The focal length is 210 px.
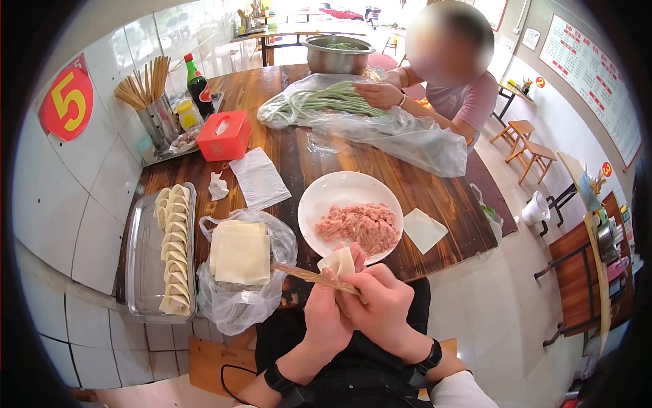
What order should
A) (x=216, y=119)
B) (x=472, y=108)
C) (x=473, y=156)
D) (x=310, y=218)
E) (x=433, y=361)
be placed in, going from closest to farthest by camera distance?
(x=433, y=361), (x=310, y=218), (x=216, y=119), (x=472, y=108), (x=473, y=156)

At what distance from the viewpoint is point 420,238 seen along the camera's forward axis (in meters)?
0.399

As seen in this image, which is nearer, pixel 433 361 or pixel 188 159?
pixel 433 361

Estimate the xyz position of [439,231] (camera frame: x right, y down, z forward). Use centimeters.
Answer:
(23.6, 5.2, 40.9)

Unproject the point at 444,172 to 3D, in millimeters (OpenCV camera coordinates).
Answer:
(293, -90, 477)

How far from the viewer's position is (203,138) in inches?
16.35

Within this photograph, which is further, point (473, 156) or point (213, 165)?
point (473, 156)

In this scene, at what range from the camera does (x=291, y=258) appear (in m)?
0.351

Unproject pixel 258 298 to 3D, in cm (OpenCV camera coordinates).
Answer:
(-9.3, 11.7, 23.9)

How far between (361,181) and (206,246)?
13.72 inches

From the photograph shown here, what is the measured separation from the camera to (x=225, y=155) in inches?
17.70

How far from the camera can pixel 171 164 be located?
0.461m

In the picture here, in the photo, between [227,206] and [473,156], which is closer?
[227,206]

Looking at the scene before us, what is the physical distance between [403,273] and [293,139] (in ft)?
1.361

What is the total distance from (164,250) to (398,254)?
46.0 cm

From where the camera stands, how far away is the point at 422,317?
519 mm

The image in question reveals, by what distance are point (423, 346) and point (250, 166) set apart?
50.2cm

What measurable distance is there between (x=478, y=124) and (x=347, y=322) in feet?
2.248

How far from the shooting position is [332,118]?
49.9 centimetres

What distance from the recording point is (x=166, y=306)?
25.5 centimetres

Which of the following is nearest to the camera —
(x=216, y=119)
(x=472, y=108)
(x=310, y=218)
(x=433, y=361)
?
(x=433, y=361)

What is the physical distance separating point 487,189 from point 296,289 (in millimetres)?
1879

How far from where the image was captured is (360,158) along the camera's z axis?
0.505 metres
